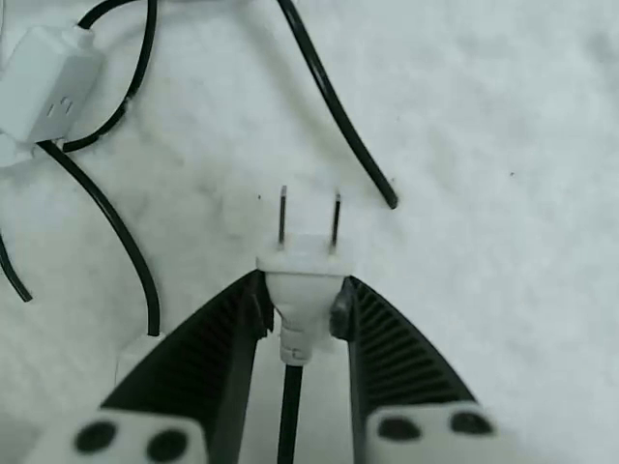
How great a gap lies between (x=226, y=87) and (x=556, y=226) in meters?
0.143

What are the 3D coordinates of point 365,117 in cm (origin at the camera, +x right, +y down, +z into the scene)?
(1.8, -4.6, 17.3)

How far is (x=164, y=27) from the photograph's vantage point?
18.6 cm

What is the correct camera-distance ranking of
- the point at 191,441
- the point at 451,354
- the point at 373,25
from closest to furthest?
1. the point at 191,441
2. the point at 373,25
3. the point at 451,354

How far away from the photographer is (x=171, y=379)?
0.089 meters

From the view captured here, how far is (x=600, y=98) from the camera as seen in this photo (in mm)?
151

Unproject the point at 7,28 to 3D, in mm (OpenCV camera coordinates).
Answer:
(-147, -96, 203)

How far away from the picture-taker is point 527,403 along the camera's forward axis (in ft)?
0.599

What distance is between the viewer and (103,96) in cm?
20.1

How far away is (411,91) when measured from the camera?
0.547 feet

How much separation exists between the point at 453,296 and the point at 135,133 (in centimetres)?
15.8

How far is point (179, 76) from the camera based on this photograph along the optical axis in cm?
18.9

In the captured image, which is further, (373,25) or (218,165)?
(218,165)

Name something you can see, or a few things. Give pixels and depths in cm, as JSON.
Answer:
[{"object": "white two-prong plug", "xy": [308, 271], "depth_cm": 13.0}, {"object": "white outlet socket", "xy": [44, 82], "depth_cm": 17.5}]

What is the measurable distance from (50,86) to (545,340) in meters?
0.222

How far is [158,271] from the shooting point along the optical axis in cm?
21.5

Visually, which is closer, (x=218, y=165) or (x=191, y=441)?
(x=191, y=441)
